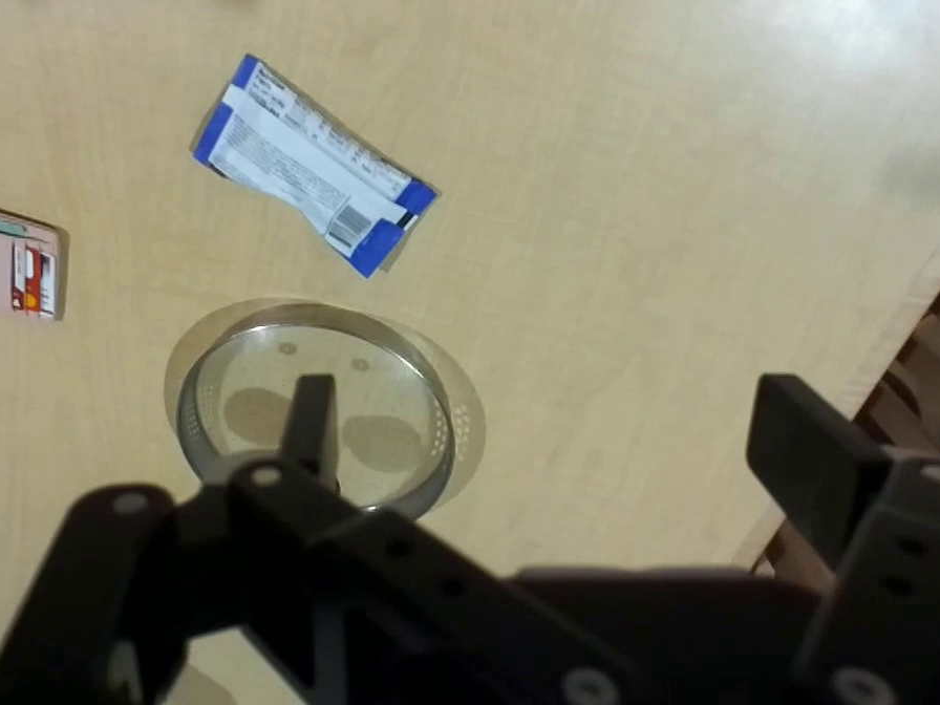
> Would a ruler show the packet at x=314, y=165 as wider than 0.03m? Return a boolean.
true
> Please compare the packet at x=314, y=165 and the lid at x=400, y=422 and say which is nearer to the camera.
the packet
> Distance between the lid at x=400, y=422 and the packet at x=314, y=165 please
21.3cm
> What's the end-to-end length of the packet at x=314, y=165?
14.0cm
